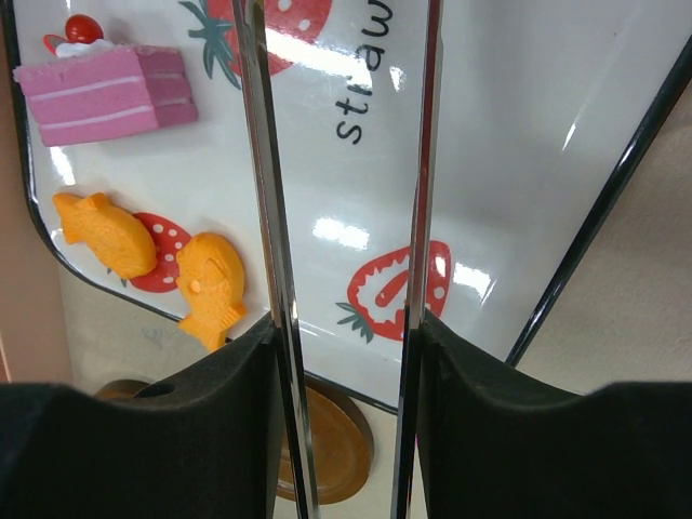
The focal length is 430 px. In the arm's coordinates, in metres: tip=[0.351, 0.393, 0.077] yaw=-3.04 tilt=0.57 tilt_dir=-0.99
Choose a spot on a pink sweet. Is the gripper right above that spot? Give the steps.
Pink sweet: pixel (125, 91)
Spot straight below the gripper: (384, 255)
Gap right in the picture ≈ -0.100 m
Gap up in the picture ≈ 0.073 m
Picture right, in the arm's axes = (cos(yaw), sin(yaw)) = (cos(-3.04), sin(-3.04)) = (-0.995, -0.101)
Picture up, in the arm's axes = (-sin(yaw), cos(yaw)) = (0.101, -0.995)
Move = gap right × picture right + gap up × picture up = -0.100 × (-0.995, -0.101) + 0.073 × (0.101, -0.995) = (0.107, -0.063) m
New position = tip + move = (0.351, 0.393) + (0.107, -0.063) = (0.458, 0.330) m
Distance to move = √(0.107² + (-0.063)²) = 0.124 m
Lined up (within 0.02 m)? 0.124 ≥ 0.02, so no
